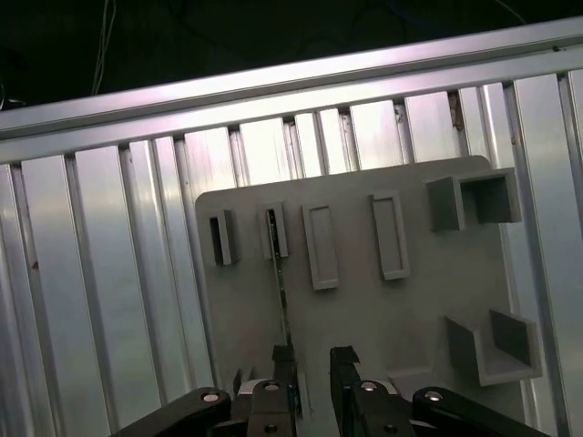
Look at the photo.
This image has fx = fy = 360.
Please tell me the depth of the grey holder block seen at (498, 352) as seen from the camera.
(A) 24 centimeters
(B) 43 centimeters
A

10 centimeters of clearance, enough for the grey holder block seen at (498, 352)?
(A) Yes
(B) No
A

Can you measure the grey holder plate seen at (371, 287) to the grey holder block seen at (498, 352)?
(A) 4 centimeters
(B) 6 centimeters
(C) 9 centimeters
C

